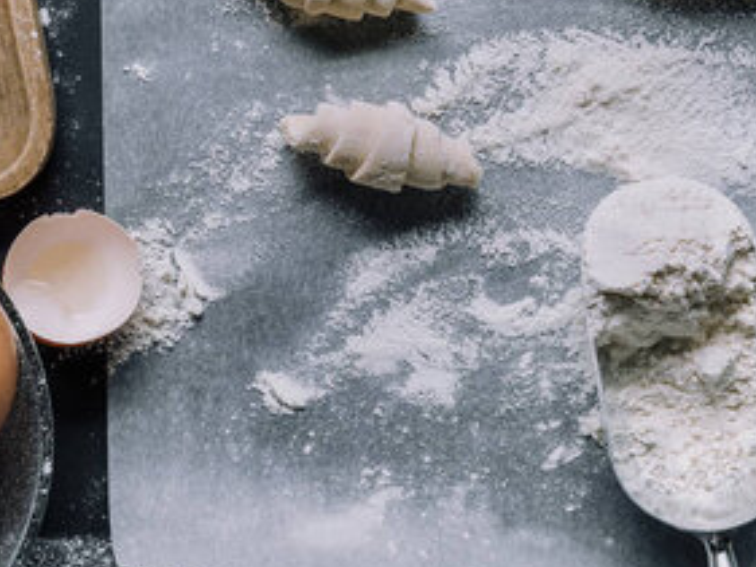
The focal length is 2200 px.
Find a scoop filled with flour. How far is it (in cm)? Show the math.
Location: (687, 356)
Edges: (652, 181), (722, 530)
Size in the image = √((722 - 652)² + (530 - 181)²) = 356 px
Actual size ≈ 11.4 cm
Distance = focal length · actual size / size in the image = 2200 · 11.4 / 356 = 70.4 cm
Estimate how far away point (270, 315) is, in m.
0.73
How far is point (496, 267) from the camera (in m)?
0.73
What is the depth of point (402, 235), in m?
0.73
